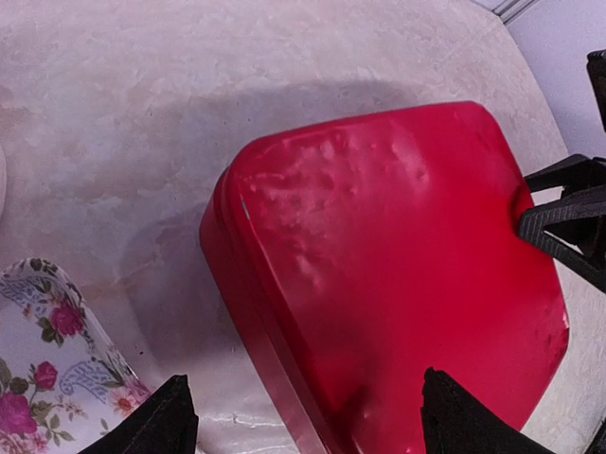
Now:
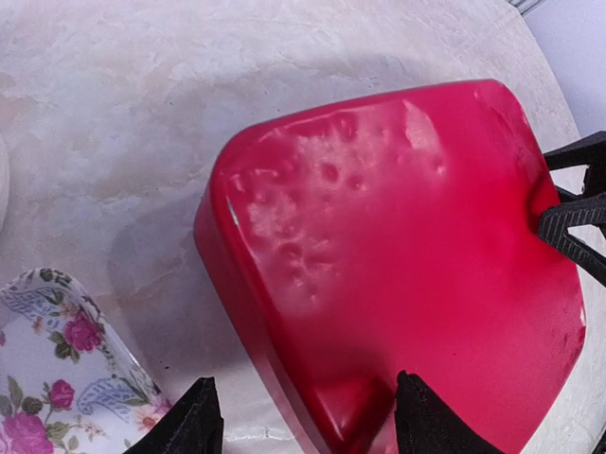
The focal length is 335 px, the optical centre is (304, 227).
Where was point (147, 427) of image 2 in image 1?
[122, 409]
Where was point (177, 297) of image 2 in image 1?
[152, 288]
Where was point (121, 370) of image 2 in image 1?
[100, 353]
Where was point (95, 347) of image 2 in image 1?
[77, 332]
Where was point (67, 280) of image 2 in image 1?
[54, 269]
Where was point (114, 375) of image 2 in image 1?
[93, 358]
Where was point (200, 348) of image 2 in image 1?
[172, 336]
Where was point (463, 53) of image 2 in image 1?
[438, 62]
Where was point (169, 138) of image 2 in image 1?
[149, 146]
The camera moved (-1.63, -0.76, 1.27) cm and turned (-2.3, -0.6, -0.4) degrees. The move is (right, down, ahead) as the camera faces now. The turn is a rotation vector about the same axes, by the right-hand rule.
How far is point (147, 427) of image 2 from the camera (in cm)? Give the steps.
In image 1: (122, 409)
Lens distortion: too large to triangulate
Estimated depth ≈ 11.6 cm
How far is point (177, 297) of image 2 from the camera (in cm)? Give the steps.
In image 1: (152, 288)
Lens distortion: too large to triangulate
Estimated depth ≈ 13.8 cm
